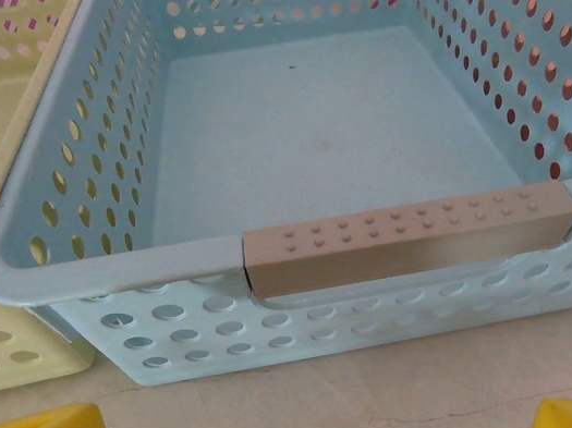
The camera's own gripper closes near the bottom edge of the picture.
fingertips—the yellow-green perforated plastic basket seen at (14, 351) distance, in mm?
Straight-line range from the fingertips to the yellow-green perforated plastic basket seen at (14, 351): 117mm.
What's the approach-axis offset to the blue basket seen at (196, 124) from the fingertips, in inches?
The fingertips would draw level with the blue basket seen at (196, 124) after a forward move of 8.5in.
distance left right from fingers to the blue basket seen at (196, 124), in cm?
The lateral move that lines the hand up with the blue basket seen at (196, 124) is 7.6cm to the left.
